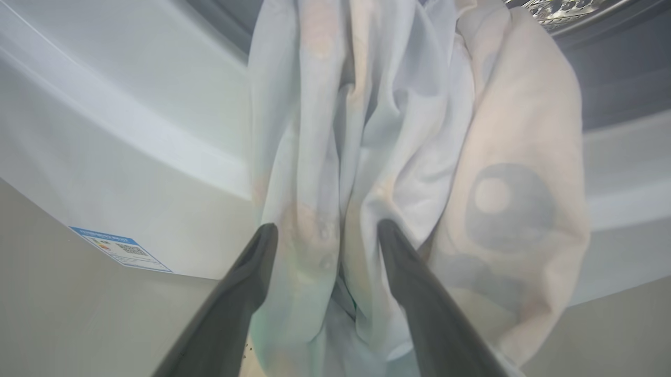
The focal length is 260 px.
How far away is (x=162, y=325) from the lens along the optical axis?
0.330m

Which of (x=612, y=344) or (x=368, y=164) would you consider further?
(x=612, y=344)

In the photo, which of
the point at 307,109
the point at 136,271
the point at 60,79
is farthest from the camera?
the point at 136,271

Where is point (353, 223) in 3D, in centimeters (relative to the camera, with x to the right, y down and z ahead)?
(0.8, 1.8, 10.6)

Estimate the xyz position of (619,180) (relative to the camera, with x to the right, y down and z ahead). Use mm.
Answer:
(179, 0, 153)

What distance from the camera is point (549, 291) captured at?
96mm

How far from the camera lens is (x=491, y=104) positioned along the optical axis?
4.28 inches

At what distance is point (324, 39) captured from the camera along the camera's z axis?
8.9cm

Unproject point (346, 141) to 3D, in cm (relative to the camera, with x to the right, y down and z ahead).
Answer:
(0.5, -1.5, 10.0)

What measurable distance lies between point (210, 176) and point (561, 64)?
18.9 cm

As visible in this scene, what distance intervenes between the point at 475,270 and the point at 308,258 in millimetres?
77

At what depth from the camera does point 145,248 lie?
0.264m

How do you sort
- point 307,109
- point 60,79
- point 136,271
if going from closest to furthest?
point 307,109, point 60,79, point 136,271

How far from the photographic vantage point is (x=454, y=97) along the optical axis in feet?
0.353

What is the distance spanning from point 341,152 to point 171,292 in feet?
1.237

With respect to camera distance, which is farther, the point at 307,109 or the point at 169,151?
the point at 169,151

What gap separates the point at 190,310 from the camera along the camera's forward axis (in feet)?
1.127

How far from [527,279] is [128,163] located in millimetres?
215

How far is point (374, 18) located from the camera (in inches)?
3.40

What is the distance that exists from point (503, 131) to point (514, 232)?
0.043 meters

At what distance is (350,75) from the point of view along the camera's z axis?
0.096 meters

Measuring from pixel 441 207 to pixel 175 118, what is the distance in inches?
5.85

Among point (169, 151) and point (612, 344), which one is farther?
point (612, 344)
